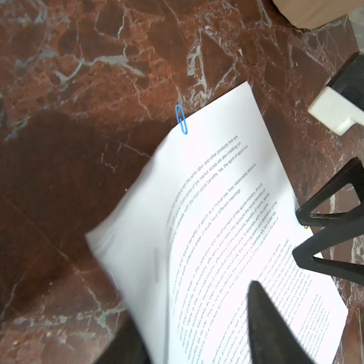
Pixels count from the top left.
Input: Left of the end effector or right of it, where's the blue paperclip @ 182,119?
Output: left
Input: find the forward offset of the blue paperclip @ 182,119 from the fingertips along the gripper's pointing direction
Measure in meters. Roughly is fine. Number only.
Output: 0.10
